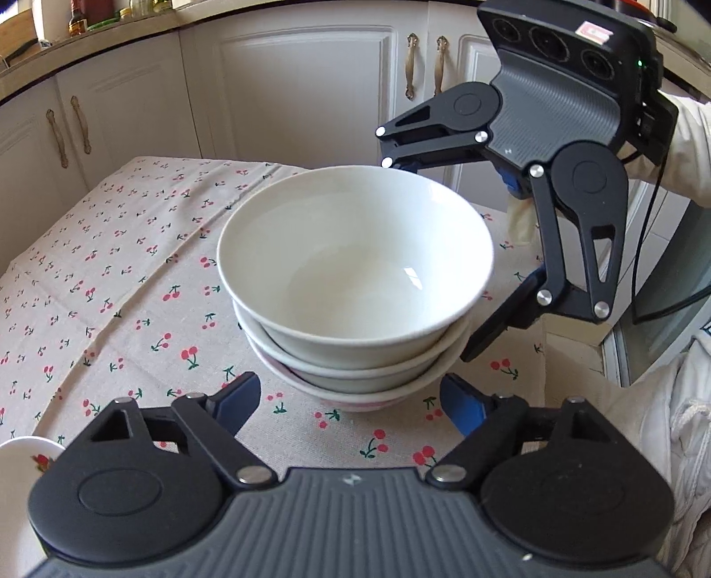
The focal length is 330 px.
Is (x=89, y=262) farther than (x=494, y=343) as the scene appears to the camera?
Yes

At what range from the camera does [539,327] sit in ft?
0.668

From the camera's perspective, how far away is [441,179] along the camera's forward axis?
67.0 centimetres

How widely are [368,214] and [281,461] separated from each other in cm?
13.1

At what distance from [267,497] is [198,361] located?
161 mm

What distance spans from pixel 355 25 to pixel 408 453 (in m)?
0.698

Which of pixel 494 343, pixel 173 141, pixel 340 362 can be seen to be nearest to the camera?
pixel 340 362

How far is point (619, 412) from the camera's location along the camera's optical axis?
230mm

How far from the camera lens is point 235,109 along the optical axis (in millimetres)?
717

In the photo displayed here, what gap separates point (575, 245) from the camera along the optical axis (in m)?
0.636

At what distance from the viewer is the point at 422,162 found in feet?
0.603

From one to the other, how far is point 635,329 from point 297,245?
1.002 meters

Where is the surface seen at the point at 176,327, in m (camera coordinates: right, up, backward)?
(-0.123, -0.020, -0.208)

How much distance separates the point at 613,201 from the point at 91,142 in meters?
0.844

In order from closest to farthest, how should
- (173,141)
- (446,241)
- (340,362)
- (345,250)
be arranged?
(340,362), (446,241), (345,250), (173,141)

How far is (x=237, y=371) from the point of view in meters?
0.186

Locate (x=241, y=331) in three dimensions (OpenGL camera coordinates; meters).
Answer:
(-0.072, -0.021, -0.207)

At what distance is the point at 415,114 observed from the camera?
0.186 metres

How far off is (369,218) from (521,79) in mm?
124

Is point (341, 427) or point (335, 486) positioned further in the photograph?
point (341, 427)

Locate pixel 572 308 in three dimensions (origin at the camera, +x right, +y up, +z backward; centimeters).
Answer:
(9.8, -0.5, -12.4)

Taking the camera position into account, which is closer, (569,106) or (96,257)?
(569,106)

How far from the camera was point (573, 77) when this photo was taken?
0.106 metres
